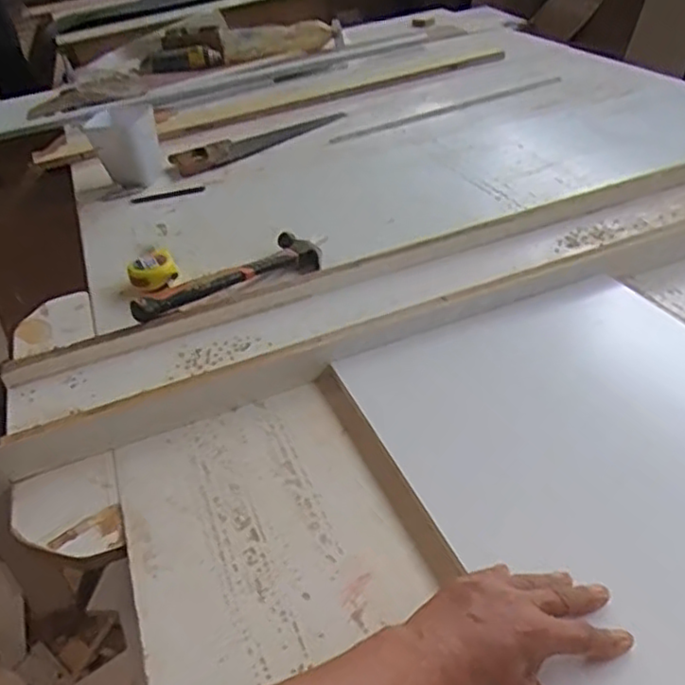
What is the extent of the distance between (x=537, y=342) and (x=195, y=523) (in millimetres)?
407

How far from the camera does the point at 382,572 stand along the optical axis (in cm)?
56.2

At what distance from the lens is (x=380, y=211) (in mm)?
1234

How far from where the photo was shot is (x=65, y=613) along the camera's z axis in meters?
1.398

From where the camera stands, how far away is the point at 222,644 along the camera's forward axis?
526 millimetres

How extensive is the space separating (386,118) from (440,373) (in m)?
0.826

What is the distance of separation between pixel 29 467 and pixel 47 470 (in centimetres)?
1.7

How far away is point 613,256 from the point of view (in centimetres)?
86.1

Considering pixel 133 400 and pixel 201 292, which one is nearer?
pixel 133 400

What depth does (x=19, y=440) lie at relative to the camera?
27.14 inches

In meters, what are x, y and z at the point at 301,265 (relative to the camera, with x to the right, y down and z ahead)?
(-0.056, -0.105, 0.963)

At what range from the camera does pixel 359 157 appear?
4.159ft

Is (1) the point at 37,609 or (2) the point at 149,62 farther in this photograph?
(2) the point at 149,62

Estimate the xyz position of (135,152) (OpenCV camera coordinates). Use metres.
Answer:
(-0.376, -0.345, 1.282)

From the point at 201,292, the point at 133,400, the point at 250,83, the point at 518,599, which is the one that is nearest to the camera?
the point at 518,599

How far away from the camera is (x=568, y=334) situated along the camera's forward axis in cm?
77.2

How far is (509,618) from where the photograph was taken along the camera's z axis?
0.429m

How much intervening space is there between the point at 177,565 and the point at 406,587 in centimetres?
19.3

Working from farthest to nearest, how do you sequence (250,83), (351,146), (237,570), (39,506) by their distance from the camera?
(250,83) > (351,146) > (39,506) > (237,570)

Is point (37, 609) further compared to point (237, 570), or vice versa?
point (37, 609)

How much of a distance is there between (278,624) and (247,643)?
0.026 meters

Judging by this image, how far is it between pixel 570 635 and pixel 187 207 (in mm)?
969

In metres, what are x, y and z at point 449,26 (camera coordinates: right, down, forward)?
(0.310, -0.913, 2.034)
